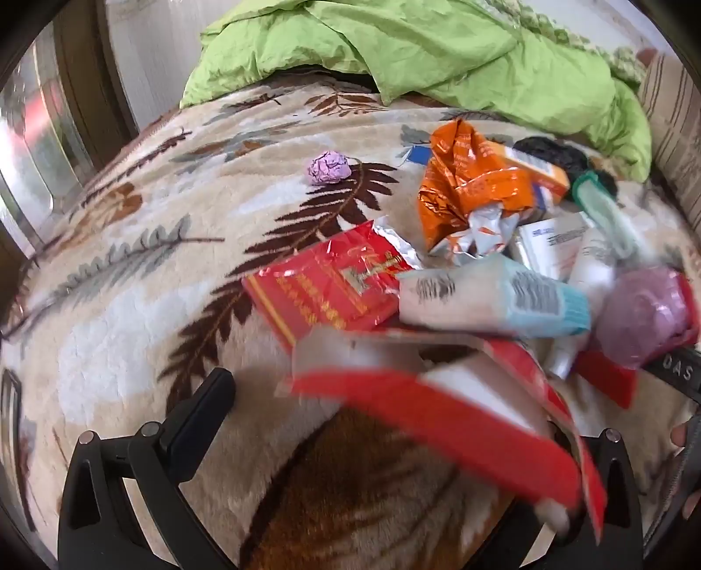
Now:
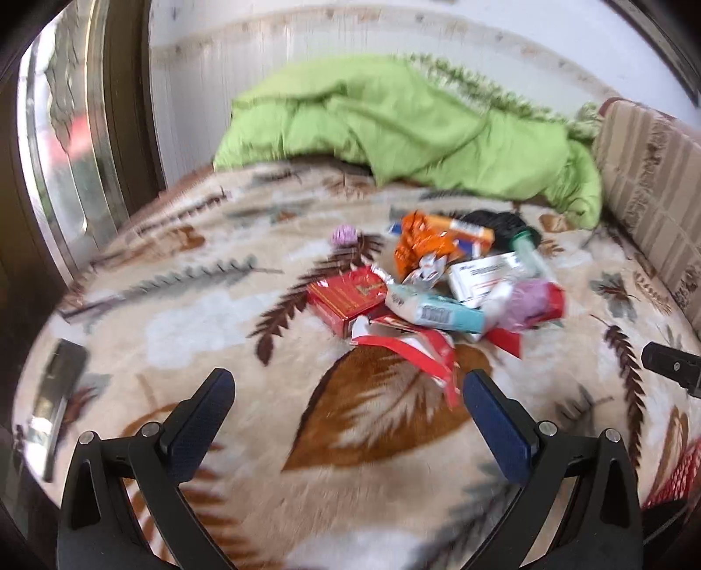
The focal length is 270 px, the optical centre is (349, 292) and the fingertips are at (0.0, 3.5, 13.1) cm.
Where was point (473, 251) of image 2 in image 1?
[545, 201]
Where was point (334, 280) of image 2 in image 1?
[303, 259]
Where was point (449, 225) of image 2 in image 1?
[504, 154]
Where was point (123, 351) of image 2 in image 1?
[43, 389]
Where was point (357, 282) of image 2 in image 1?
[344, 263]
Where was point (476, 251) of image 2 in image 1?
[548, 202]
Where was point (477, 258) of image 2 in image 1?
[551, 214]
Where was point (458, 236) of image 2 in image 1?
[530, 176]
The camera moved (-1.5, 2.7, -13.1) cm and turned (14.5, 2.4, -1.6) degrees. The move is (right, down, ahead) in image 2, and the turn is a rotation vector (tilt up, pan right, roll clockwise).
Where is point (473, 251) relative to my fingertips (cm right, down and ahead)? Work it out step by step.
Same point in image 1: (545, 201)
Lens distortion: too large to triangulate
Depth ≈ 29.1 cm
Right of the camera ≈ 14.6 cm
Down from the camera ≈ -4.9 cm
From the fingertips = (right, down, depth) - fingertips = (14.6, -4.9, 29.1) - (0.0, 3.5, 13.1) = (14.6, -8.4, 16.0) cm
If I closed now, would that point be between the fingertips? no
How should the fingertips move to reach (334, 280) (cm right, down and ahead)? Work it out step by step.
Same point in image 1: (303, 259)
Lens distortion: small
Without the rotation = (303, 259) rotated by (-14.5, -2.4, 1.6) degrees = (291, 326)
Shift in y = 326 - 280 = 46 px
Pixels from centre = 326 - 292 = 34 px
Depth = (focal length * move down - pixels from centre * move ahead) / shift = (270 * 2.7 - 34 * (-13.1)) / 46 = (729 - (-445.4)) / 46 = 1174.4 / 46 = 25.5 cm
Right of the camera = (x - centre x) * depth / focal length = (334 - 349) * 25.5 / 270 = -1.4 cm
Down from the camera = (y - centre y) * depth / focal length = (280 - 292) * 25.5 / 270 = -1.1 cm
From the fingertips = (right, down, depth) - fingertips = (-1.4, -1.1, 25.5) - (0.0, 3.5, 13.1) = (-1.4, -4.6, 12.4) cm
If I closed now, would that point be between the fingertips? no
